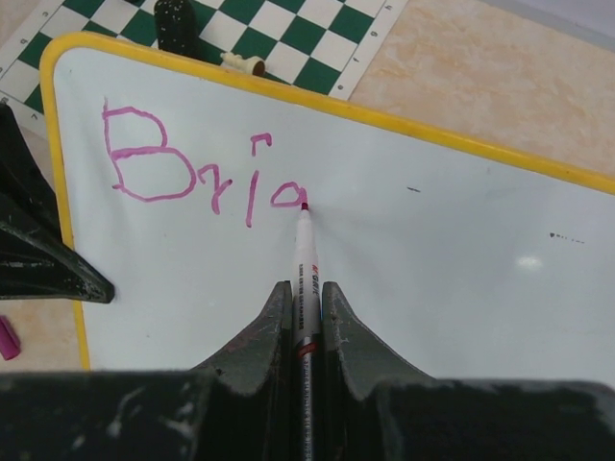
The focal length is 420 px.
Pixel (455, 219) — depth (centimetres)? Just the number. 18.3
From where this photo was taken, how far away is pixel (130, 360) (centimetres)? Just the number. 27.8
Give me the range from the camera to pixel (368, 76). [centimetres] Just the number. 41.9
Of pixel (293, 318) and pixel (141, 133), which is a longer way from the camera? pixel (141, 133)
